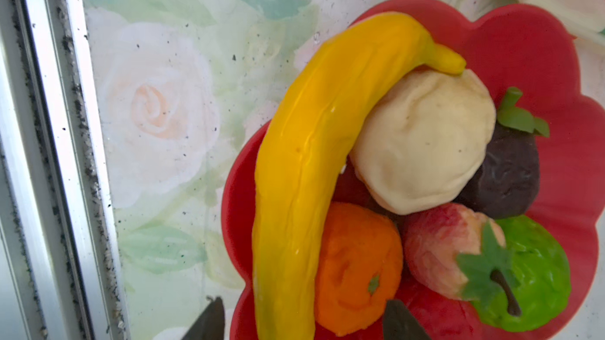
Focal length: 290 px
Does a forward move of 20 cm leave the gripper's fingertips short of the red flower-shaped plate at x=530, y=45? Yes or no? No.
Please say which way the red flower-shaped plate at x=530, y=45 must be moved horizontally for it to be centred in this photo. left
